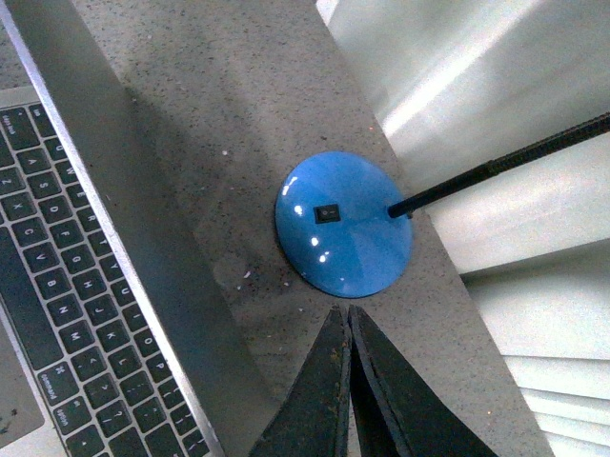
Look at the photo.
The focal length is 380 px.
Estimate the distance between the camera and the point at x=558, y=27.
[1] 17 cm
[2] 39 cm
[3] 59 cm
[4] 26 cm

4

Say which is more distant from the camera: the point at x=240, y=109 or the point at x=17, y=29.
[1] the point at x=17, y=29
[2] the point at x=240, y=109

2

Distance of the point at x=300, y=322 from the lens?
[1] 20 cm
[2] 51 cm
[3] 32 cm
[4] 13 cm

3

How far away does the point at x=433, y=100 sit from the point where this was shot?
[1] 4 cm
[2] 9 cm
[3] 18 cm
[4] 35 cm

4

Give the depth of the point at x=426, y=228 relative to the camera.
[1] 41 cm
[2] 89 cm

1

